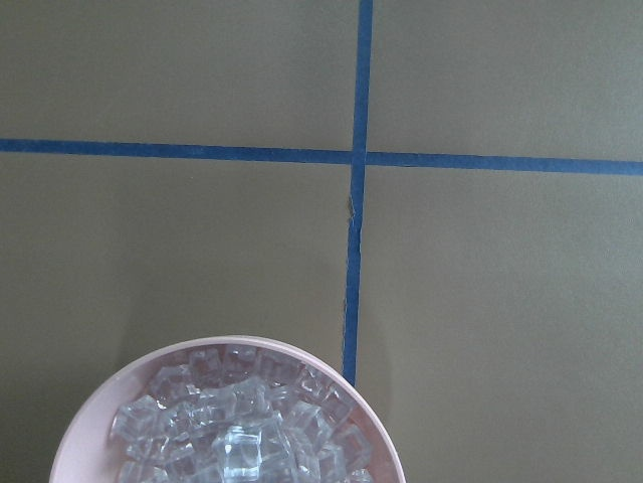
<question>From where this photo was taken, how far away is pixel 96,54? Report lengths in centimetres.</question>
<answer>35.0</answer>
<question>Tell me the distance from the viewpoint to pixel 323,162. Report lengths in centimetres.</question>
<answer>34.8</answer>
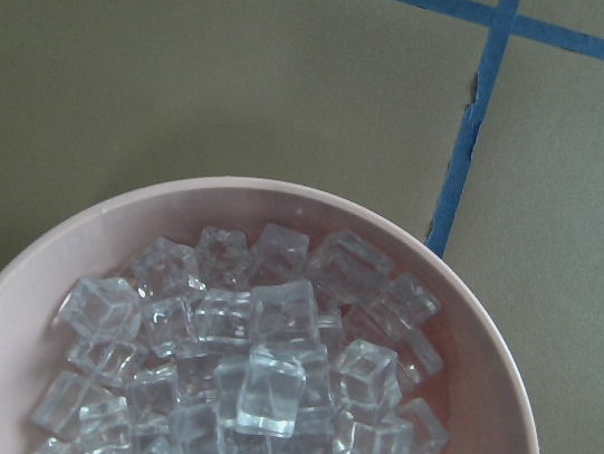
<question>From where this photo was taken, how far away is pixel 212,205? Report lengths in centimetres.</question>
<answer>18.6</answer>
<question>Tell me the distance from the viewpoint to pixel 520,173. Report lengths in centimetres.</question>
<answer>26.5</answer>
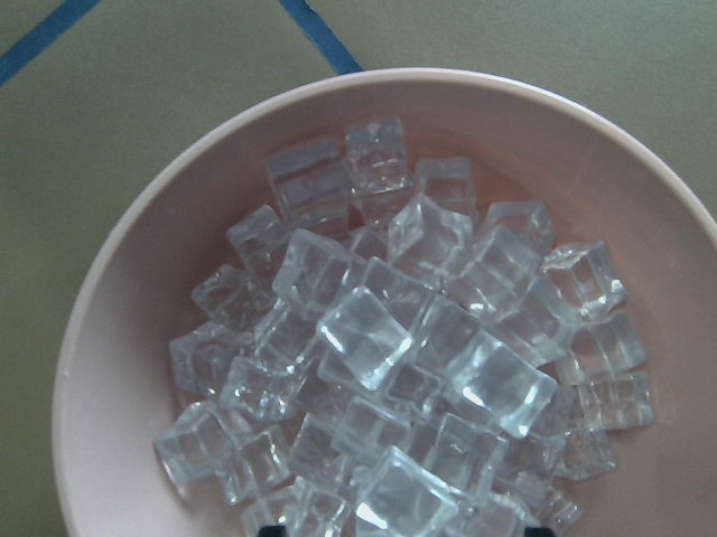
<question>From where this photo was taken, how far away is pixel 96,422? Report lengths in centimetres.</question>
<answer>15.4</answer>
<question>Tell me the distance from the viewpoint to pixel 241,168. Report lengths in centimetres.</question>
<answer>15.9</answer>
